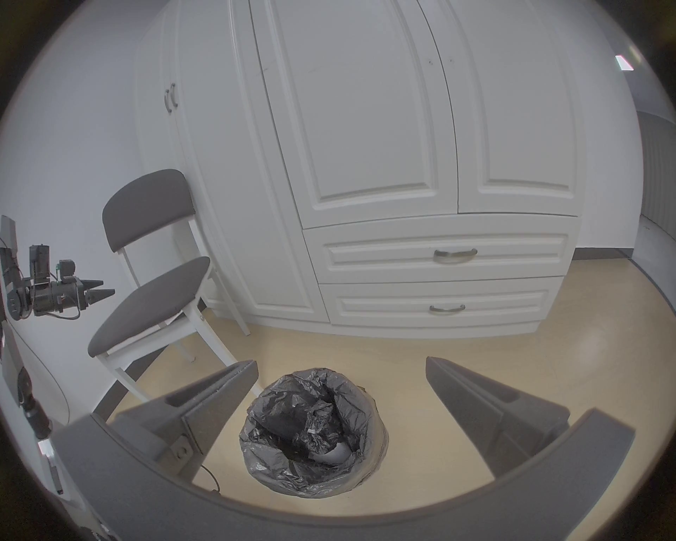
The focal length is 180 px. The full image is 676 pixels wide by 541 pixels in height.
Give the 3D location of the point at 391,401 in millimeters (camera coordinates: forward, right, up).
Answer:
(446, 154, -376)

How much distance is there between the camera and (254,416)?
262mm

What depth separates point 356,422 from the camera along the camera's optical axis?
0.793ft

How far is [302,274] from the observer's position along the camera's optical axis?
587 millimetres

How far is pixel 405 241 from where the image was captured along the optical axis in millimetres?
433

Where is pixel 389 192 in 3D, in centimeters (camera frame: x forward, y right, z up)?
(38.7, 11.8, 17.7)

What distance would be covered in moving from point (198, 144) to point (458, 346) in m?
1.11

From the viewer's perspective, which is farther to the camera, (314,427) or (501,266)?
(501,266)

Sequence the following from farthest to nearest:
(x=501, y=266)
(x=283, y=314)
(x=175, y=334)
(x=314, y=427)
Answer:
1. (x=283, y=314)
2. (x=501, y=266)
3. (x=175, y=334)
4. (x=314, y=427)

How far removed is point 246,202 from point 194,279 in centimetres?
26.8

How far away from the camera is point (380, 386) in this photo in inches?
19.57

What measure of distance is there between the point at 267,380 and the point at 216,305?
22.02 inches

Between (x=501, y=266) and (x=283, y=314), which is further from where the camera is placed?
(x=283, y=314)

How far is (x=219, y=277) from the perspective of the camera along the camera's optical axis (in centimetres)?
66.2

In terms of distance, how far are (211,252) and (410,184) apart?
760 mm

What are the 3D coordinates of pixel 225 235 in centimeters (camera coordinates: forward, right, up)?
(59.2, -41.1, 12.9)

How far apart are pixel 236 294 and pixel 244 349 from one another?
0.820ft

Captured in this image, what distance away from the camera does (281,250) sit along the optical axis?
55.6 cm

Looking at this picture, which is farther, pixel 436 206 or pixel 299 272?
pixel 299 272

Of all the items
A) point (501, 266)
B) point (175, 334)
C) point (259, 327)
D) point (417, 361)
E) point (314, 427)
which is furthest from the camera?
point (259, 327)

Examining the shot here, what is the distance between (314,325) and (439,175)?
0.66m

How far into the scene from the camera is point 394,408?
426 mm

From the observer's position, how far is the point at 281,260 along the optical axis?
57.9 cm
